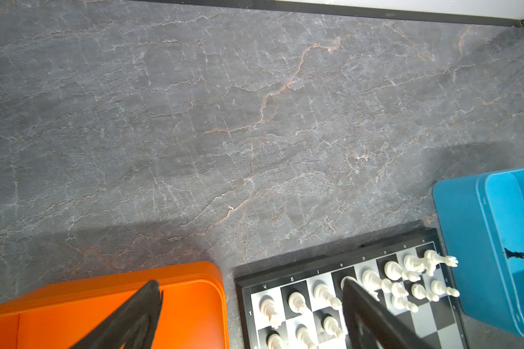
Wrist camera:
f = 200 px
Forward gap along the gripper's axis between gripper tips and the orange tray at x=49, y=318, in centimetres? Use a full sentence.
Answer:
The gripper's remaining advance to be level with the orange tray at x=49, y=318 is 4.7 cm.
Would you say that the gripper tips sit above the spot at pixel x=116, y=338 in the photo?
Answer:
Yes.
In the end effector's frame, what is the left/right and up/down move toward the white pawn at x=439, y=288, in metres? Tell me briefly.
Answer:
Go 0.233 m to the right and 0.135 m down.
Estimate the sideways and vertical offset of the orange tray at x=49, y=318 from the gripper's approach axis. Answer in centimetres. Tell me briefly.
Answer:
Move 18.6 cm to the left and 10.1 cm down.
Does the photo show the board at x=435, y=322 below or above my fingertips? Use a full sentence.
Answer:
The board at x=435, y=322 appears below the fingertips in the photo.
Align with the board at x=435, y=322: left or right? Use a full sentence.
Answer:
To grasp the board at x=435, y=322, the jaws have to slide right.
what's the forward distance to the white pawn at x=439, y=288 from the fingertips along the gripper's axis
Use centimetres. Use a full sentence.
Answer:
The gripper's remaining advance to be level with the white pawn at x=439, y=288 is 9.3 cm.
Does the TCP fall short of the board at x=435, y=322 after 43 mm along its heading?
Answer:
yes
